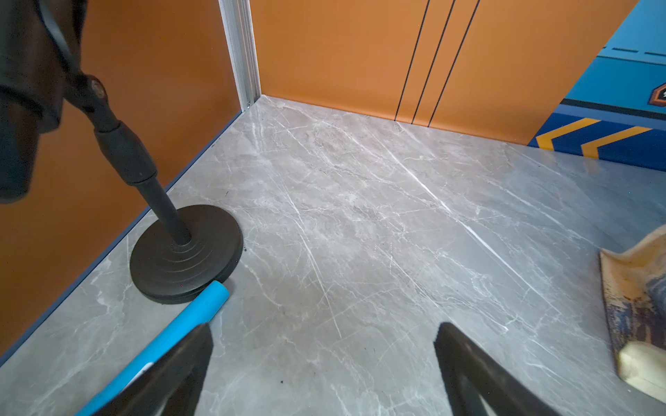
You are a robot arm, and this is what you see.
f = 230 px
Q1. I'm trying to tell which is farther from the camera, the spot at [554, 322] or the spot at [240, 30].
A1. The spot at [240, 30] is more distant.

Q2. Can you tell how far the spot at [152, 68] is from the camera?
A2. It's about 303 millimeters away.

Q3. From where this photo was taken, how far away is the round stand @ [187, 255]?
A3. 243 millimeters, roughly.

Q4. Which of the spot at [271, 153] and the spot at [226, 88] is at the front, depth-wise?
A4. The spot at [271, 153], by the look of it.

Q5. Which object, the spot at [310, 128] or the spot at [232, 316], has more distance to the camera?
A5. I think the spot at [310, 128].

